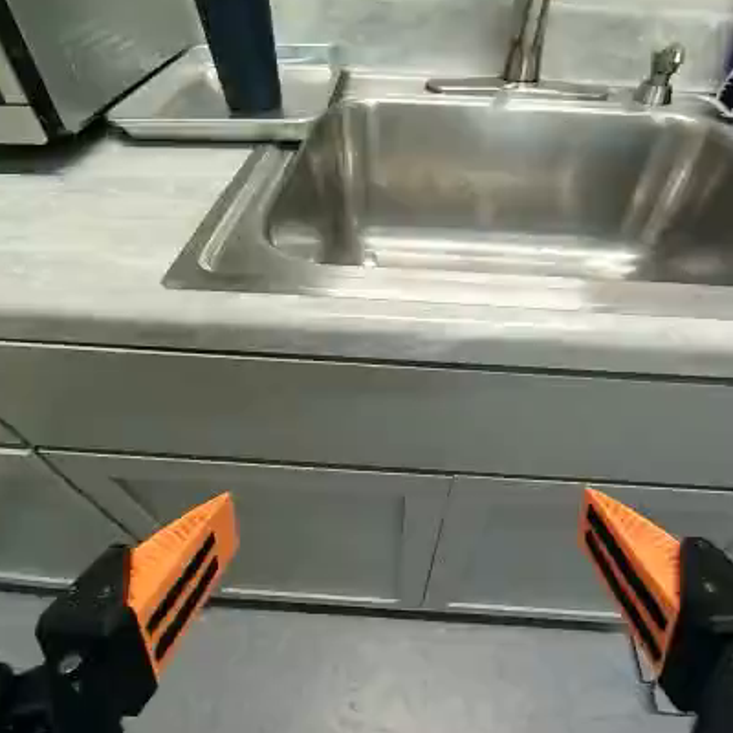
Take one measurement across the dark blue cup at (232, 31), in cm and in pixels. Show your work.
True span ≈ 7.5 cm
Edge pixels: (205, 35), (272, 26)
Span in pixels = √((272 - 205)² + (35 - 26)²) = 68 px
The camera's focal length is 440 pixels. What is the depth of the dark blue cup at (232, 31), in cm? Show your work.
Depth = focal length · true span / span in pixels = 440 · 7.5 / 68 = 48.5 cm
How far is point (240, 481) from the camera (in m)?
0.487
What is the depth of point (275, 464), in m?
0.455
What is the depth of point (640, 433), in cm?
38.5
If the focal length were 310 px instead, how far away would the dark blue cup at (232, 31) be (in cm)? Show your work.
Depth = focal length · true span / span in pixels = 310 · 7.5 / 68 = 34.2 cm
